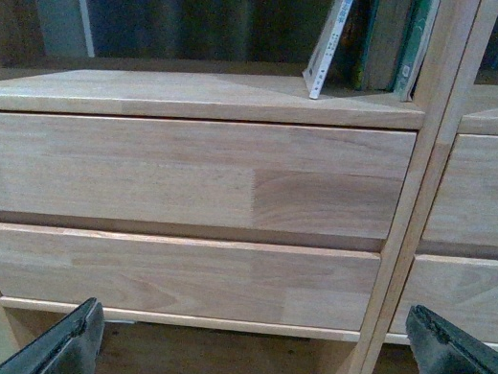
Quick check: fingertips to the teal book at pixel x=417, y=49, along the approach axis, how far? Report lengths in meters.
around 0.359m

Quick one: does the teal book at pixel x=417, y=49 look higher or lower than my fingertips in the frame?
higher

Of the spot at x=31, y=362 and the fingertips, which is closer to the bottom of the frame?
the spot at x=31, y=362

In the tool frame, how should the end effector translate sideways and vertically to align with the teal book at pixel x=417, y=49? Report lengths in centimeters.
19.6cm to the right, 4.0cm up

